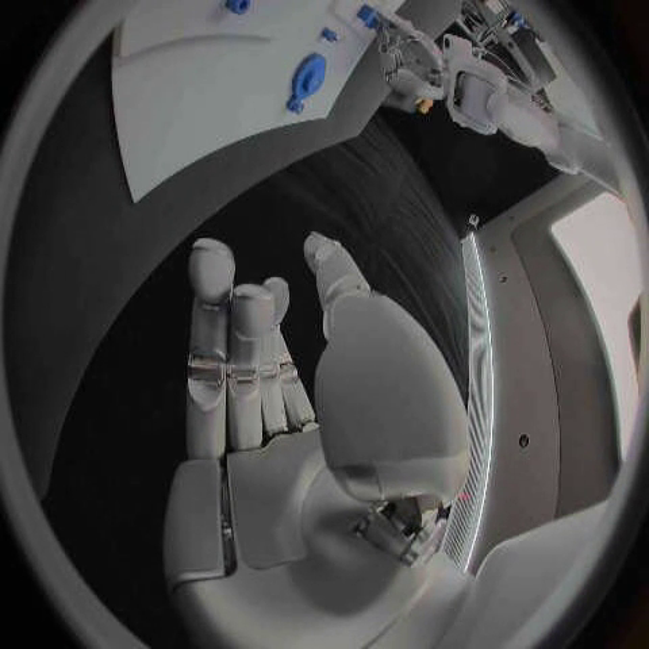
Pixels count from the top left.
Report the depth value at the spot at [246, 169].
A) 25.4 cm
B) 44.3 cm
A
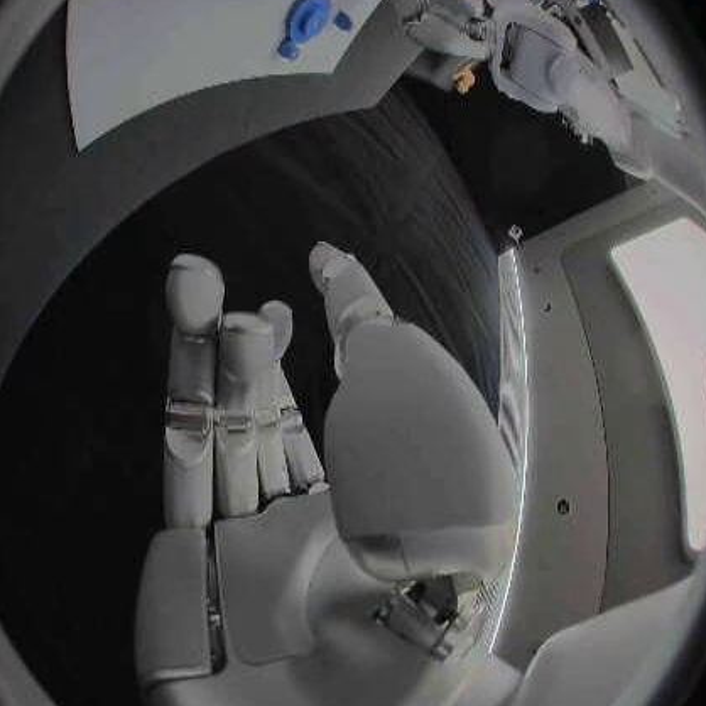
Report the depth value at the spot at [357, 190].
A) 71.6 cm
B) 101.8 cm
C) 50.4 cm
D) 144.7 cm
B
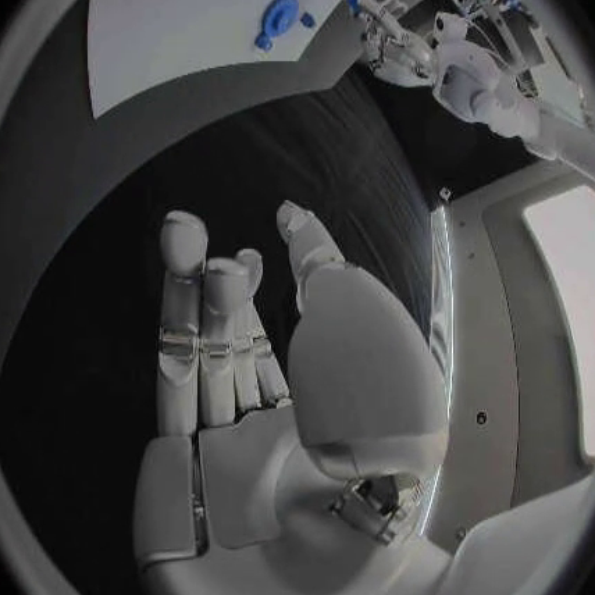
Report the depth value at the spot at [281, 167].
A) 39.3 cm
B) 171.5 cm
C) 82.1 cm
C
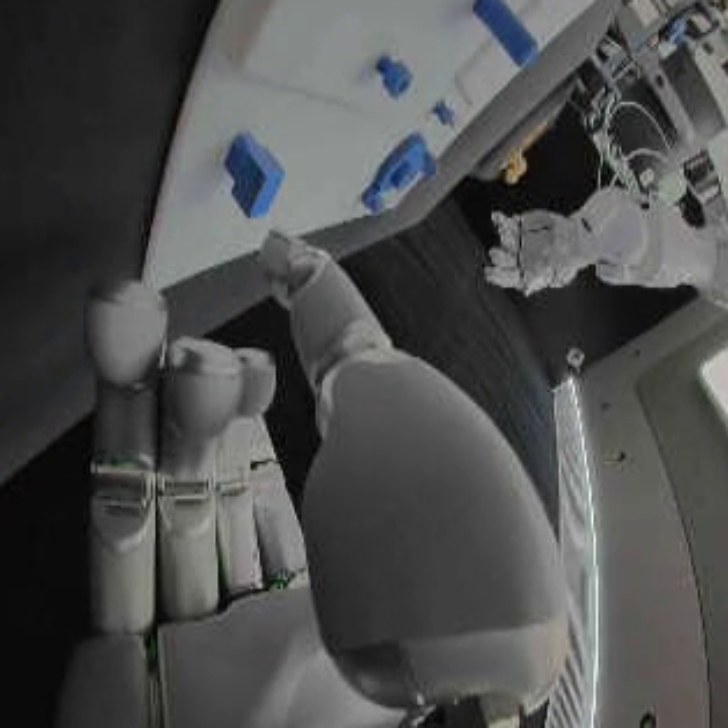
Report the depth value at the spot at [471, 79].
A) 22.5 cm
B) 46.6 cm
A
